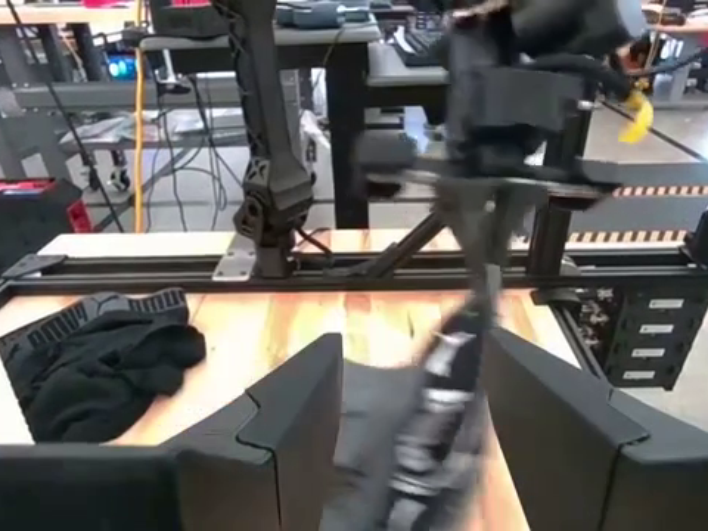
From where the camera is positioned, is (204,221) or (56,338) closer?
(56,338)

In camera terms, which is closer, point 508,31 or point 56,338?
point 508,31

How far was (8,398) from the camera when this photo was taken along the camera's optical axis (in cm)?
29.8

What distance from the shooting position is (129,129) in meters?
2.33

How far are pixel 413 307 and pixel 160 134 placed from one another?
6.680 ft

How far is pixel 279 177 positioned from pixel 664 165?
10.429 feet

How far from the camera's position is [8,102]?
235.0 cm

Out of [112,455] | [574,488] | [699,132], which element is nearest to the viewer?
[112,455]

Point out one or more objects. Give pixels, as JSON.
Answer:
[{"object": "grey garment", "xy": [444, 385]}]

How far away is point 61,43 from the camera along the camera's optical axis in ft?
7.74

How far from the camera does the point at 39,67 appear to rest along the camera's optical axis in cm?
225.6

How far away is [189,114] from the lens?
90.41 inches

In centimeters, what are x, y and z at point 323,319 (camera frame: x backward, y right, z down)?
(-60.6, -3.7, 6.8)

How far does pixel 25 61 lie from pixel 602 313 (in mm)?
2607

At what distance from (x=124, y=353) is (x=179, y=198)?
221.5 centimetres

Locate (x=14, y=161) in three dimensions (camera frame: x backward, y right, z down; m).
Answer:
(-2.387, -1.657, -0.507)

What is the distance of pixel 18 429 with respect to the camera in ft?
1.01

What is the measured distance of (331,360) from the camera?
3.41 inches
